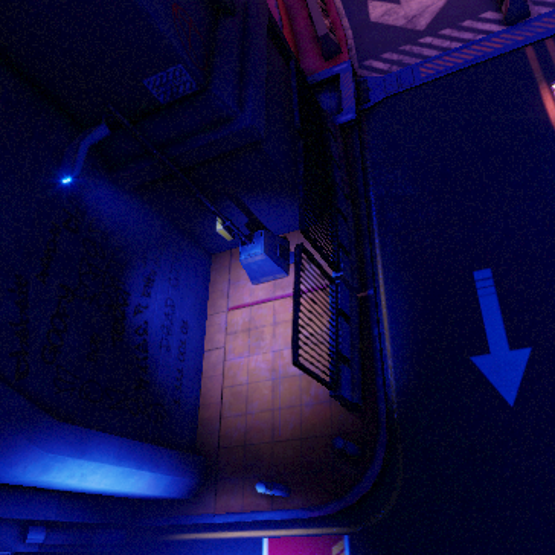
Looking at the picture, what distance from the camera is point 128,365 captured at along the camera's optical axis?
10258 mm

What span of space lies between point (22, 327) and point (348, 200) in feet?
25.1

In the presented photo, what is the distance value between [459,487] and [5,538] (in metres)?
8.30

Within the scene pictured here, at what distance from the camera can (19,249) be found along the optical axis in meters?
8.63

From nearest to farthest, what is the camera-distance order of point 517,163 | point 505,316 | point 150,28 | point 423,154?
1. point 150,28
2. point 505,316
3. point 517,163
4. point 423,154

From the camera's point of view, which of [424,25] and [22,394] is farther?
[424,25]

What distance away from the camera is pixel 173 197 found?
11944 mm

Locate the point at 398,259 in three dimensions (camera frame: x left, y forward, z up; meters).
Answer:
(-2.89, 11.37, 0.40)

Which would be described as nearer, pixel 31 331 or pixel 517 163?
pixel 31 331

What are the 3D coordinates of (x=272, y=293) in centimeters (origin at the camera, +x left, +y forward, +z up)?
(10, 1249, -42)

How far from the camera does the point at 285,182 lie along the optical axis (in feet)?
37.3

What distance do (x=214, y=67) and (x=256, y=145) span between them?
1.73 metres

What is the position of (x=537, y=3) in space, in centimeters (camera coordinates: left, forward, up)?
(-703, 1285, 736)

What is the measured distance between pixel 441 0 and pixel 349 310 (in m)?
10.5

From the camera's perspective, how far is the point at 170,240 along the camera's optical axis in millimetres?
12536

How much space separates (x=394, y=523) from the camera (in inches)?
351

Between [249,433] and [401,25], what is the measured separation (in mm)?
12854

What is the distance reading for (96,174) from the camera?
1075 centimetres

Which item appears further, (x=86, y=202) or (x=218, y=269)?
(x=218, y=269)

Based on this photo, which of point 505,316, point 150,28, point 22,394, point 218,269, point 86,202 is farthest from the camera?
point 218,269

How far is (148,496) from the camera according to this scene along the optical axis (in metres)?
10.4

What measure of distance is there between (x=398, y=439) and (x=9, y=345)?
7178 mm

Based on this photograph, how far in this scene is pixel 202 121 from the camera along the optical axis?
1000 cm
